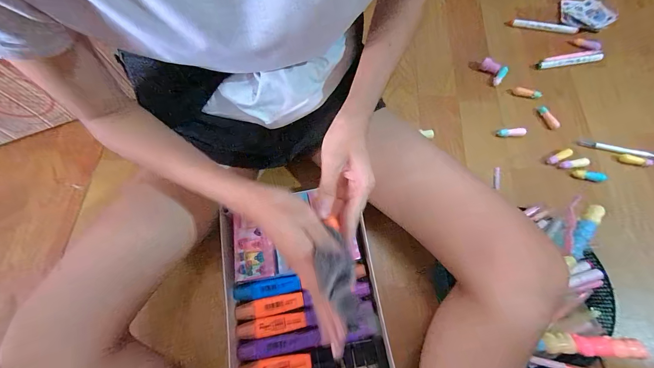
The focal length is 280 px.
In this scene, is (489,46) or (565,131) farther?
(489,46)

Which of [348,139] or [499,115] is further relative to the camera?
[499,115]

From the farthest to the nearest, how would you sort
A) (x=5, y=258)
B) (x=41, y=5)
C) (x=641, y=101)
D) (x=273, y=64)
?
(x=641, y=101), (x=5, y=258), (x=273, y=64), (x=41, y=5)

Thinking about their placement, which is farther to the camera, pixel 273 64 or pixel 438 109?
pixel 438 109

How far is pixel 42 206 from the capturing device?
0.531 m

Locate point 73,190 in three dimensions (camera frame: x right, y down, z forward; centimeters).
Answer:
(-48.7, 1.2, 53.6)

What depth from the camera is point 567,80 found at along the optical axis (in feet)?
1.979

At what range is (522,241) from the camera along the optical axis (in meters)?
0.317

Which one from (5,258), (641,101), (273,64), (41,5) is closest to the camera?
(41,5)

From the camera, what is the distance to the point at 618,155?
527mm

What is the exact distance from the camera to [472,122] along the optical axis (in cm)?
58.3

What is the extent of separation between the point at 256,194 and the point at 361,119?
5.44 inches

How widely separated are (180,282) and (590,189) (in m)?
0.759

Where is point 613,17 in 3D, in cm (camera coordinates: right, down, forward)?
(64.4, -37.2, 62.8)

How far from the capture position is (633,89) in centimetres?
58.3

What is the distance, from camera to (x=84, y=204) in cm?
51.7

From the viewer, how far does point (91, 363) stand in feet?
1.104

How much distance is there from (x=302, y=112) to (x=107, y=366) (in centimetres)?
39.8

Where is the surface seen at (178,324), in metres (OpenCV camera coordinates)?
(-0.229, 0.216, 0.431)

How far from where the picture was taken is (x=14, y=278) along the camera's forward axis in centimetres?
47.9

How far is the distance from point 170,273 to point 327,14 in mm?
438

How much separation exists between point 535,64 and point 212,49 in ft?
2.251

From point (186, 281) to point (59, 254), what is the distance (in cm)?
23.5
